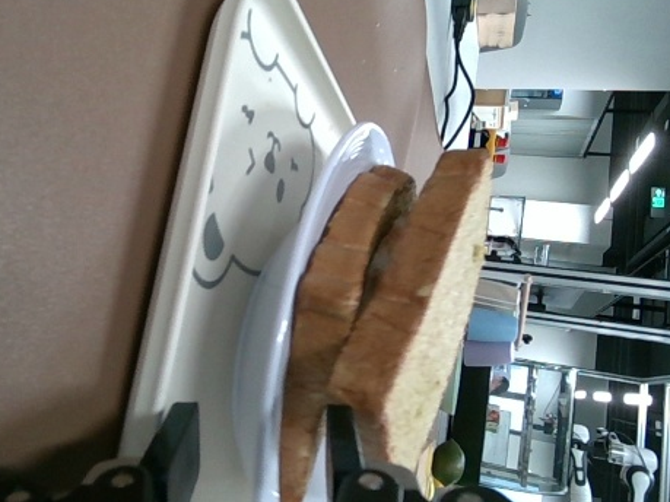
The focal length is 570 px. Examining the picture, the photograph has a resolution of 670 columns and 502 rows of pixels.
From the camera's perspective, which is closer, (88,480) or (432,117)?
(88,480)

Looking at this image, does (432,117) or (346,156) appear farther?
(432,117)

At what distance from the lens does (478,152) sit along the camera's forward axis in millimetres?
244

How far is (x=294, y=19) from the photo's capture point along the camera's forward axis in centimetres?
22.2

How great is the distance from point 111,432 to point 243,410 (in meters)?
0.05

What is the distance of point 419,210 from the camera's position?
0.718ft

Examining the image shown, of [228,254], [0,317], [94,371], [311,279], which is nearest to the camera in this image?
[0,317]

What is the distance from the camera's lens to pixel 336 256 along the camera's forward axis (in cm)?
19.9

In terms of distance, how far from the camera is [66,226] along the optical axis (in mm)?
131

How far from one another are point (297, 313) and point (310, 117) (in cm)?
13.0

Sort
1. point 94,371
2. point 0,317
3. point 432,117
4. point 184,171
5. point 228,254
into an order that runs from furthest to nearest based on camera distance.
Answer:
point 432,117 → point 228,254 → point 184,171 → point 94,371 → point 0,317

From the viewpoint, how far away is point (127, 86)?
0.485 ft

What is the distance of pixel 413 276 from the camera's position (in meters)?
0.20

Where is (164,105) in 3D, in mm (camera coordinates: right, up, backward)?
(-51, 43, -165)

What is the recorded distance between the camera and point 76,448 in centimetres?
14.3

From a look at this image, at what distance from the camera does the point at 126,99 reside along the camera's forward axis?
0.484ft

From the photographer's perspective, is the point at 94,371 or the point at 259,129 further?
the point at 259,129

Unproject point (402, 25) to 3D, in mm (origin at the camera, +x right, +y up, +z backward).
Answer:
(58, 196, -491)

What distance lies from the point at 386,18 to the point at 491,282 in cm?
98.2

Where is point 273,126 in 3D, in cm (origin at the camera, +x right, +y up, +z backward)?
(-2.7, 5.4, -24.1)

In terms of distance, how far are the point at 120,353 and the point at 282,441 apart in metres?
0.07

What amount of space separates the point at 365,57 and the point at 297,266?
238 mm

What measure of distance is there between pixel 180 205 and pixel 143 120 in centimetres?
2.8
